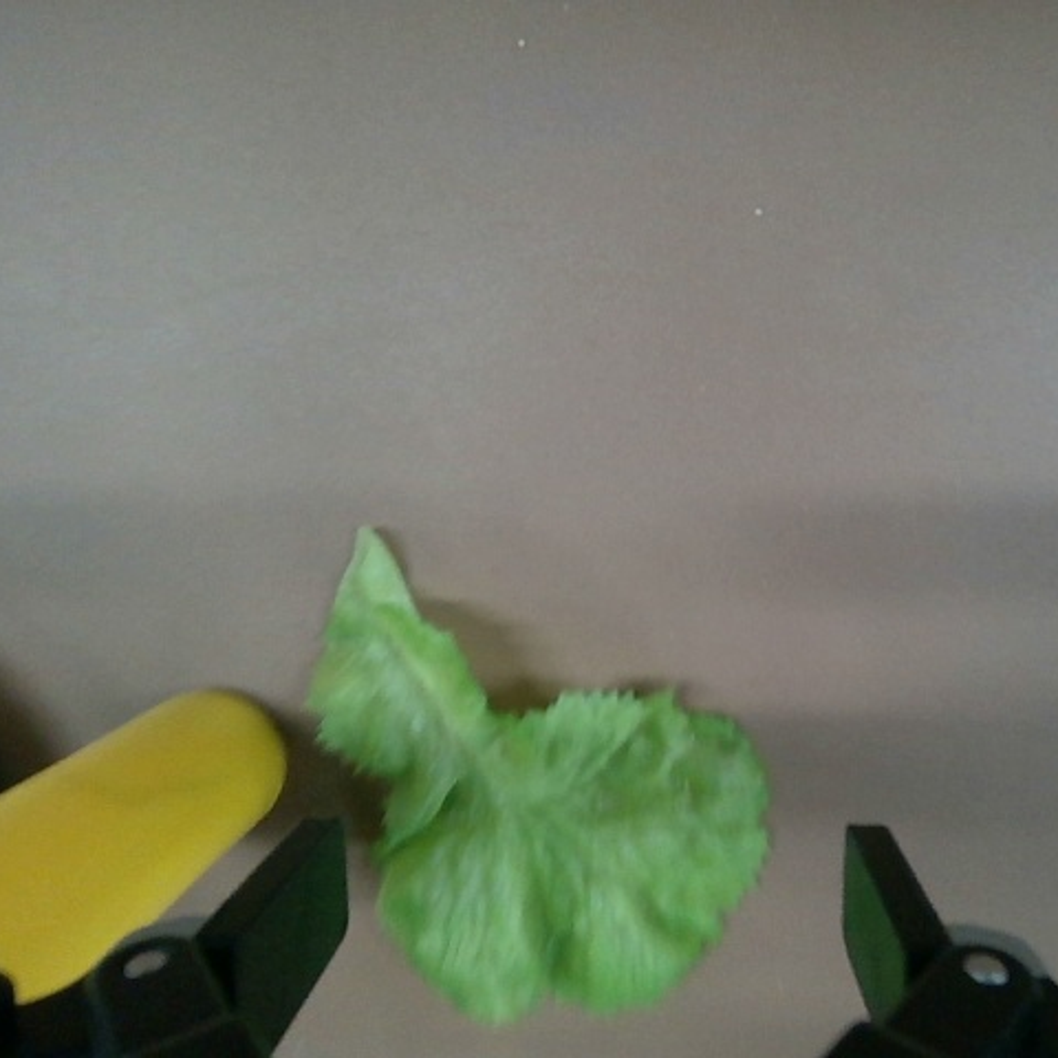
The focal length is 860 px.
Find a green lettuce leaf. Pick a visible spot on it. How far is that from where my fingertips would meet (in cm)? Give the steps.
Where the fingertips would meet: pixel (601, 843), depth ≈ 16.4 cm
Green lettuce leaf: pixel (571, 847), depth ≈ 26.3 cm
Ahead = object depth − fingertip depth = 26.3 − 16.4 = 9.9 cm
Right of the fingertips ≈ -1.6 cm
Down from the fingertips ≈ 3.8 cm
Straight-line distance = √(ahead² + right² + down²) = √(9.9² + (-1.6)² + 3.8²) = 10.7 cm
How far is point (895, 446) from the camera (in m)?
0.259
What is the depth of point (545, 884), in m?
0.264
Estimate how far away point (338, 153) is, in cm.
24.6
